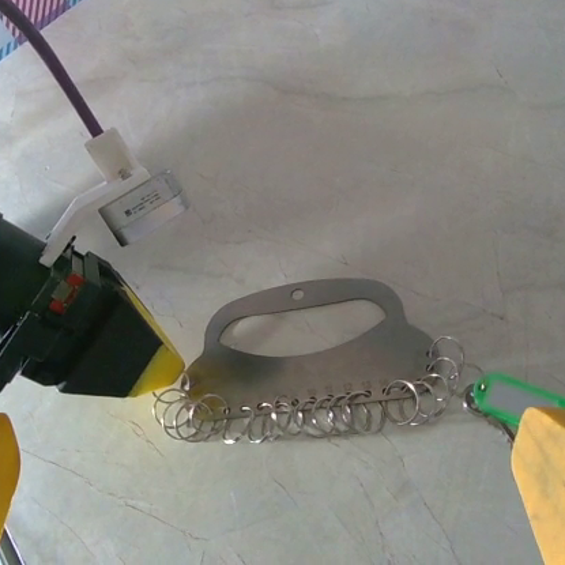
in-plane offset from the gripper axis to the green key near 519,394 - Right: 13.1 cm, down: 11.6 cm.
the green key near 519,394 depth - 26.9 cm.
